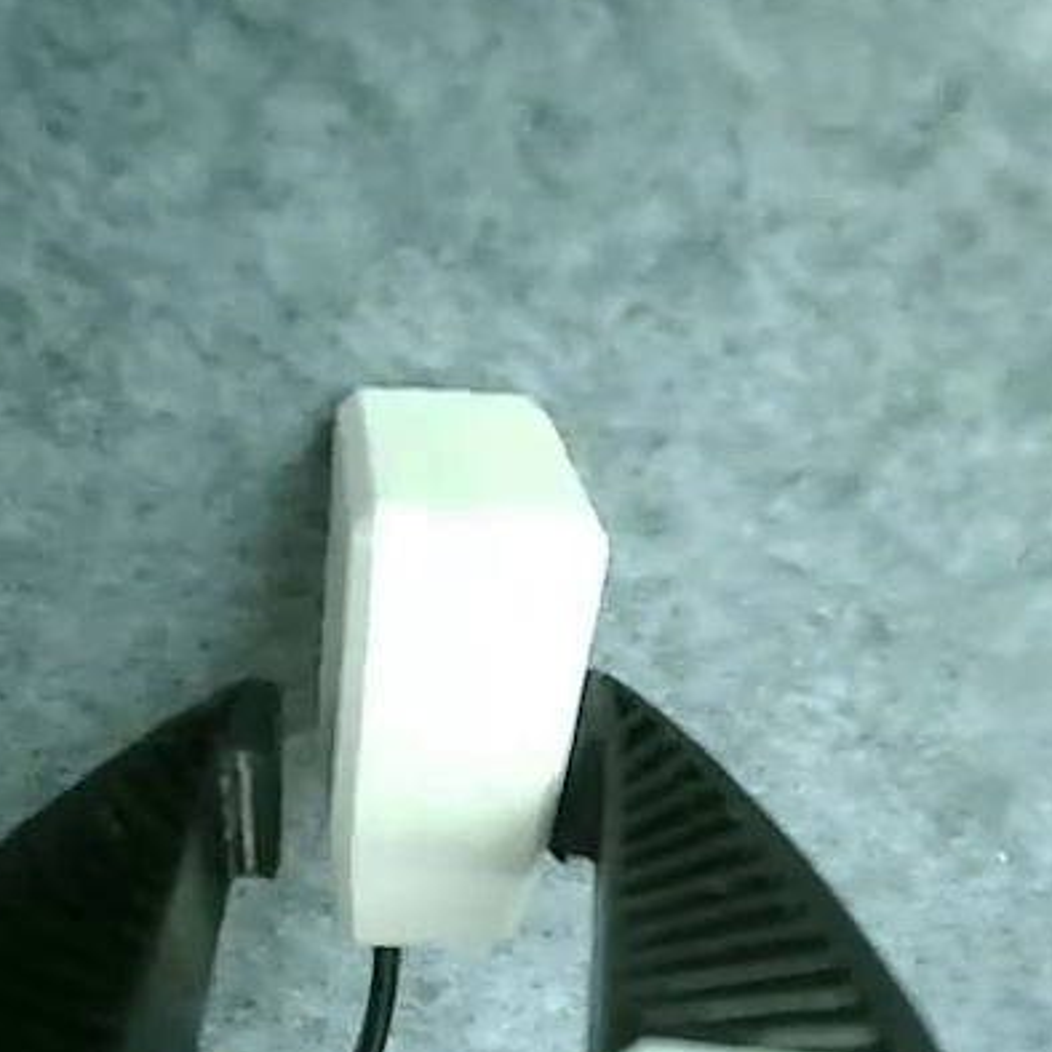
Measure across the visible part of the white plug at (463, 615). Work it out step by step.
Physical size ~ 5.5 cm
Opposite edges: (448, 941), (475, 392)
Size in pixels = sqrt((475 - 448)**2 + (941 - 392)**2) = 550 px
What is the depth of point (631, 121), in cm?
10.5
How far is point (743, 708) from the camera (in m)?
0.14
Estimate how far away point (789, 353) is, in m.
0.12
